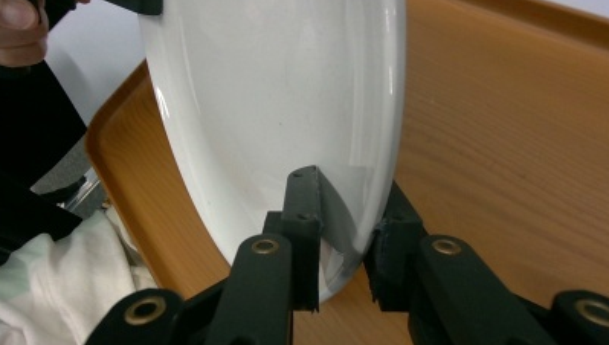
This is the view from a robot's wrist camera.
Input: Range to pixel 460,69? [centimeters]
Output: 19.0 centimeters
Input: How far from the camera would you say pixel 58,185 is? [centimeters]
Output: 157.6 centimeters
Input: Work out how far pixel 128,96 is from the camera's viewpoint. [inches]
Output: 12.3 inches
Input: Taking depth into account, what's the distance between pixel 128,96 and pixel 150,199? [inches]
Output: 4.7 inches
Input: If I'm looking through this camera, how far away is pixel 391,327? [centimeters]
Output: 15.4 centimeters
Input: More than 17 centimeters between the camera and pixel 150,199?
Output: yes
